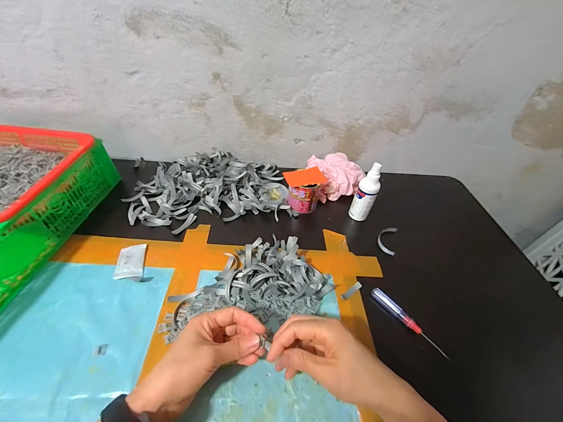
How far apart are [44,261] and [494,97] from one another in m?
0.921

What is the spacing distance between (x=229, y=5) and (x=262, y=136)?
0.243 meters

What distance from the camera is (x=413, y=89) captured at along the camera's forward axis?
0.508 metres

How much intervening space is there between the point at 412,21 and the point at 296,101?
0.242 m

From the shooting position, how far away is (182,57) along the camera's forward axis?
46.1 cm

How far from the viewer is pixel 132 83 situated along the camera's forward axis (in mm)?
493

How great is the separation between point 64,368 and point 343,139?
62.3 centimetres

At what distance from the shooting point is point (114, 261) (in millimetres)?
402

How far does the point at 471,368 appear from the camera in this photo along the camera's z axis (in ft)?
1.744

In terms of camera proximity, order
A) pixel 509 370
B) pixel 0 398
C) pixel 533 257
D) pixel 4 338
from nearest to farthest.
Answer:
1. pixel 0 398
2. pixel 4 338
3. pixel 509 370
4. pixel 533 257

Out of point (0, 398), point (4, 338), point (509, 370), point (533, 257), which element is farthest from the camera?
point (533, 257)

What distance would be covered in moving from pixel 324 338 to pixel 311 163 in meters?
0.394

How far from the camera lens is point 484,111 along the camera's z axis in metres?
0.541

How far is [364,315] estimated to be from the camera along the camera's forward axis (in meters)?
0.368

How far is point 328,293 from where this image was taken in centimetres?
38.5

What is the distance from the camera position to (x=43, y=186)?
0.371m

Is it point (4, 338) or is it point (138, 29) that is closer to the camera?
point (4, 338)

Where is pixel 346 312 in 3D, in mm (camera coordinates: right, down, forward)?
(99, 156, 371)

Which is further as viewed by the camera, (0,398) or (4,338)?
(4,338)

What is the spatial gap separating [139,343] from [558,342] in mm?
670

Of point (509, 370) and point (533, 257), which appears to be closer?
point (509, 370)

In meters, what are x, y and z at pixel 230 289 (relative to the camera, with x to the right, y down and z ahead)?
(-0.078, 0.120, 0.369)

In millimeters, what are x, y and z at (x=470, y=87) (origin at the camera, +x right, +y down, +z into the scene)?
(399, -262, 511)
